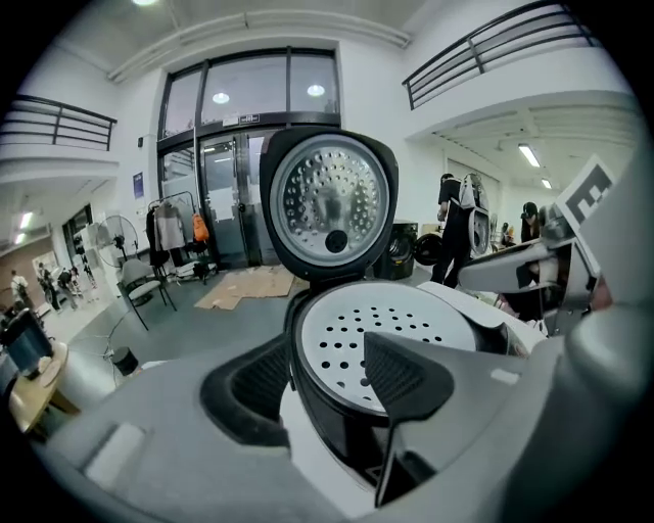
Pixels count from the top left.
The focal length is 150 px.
- which is deeper the surface at column 285, row 227 or the surface at column 259, row 226
Answer in a sentence.
- Checking the surface at column 285, row 227 against the surface at column 259, row 226, the farther from the camera turns out to be the surface at column 259, row 226.
- I want to know how far the surface at column 262, row 247 is from the camera. Answer in a sentence.
- From the lens, the surface at column 262, row 247 is about 273 cm away.
- Report the depth value at the surface at column 428, row 232. Answer in a sentence.
- Seen from the camera, the surface at column 428, row 232 lies at a depth of 287 cm.
- camera distance: the surface at column 299, row 262 less than the surface at column 233, row 216? Yes or no?
- Yes.
- How far off is the surface at column 379, row 130 from whoever took this picture? Answer in a sentence.
- The z-distance from the camera to the surface at column 379, row 130 is 213 cm.
- Can you estimate how far the surface at column 285, row 227 is from the surface at column 259, row 226? Answer in a sentence.
- The vector from the surface at column 259, row 226 to the surface at column 285, row 227 has a length of 264 cm.
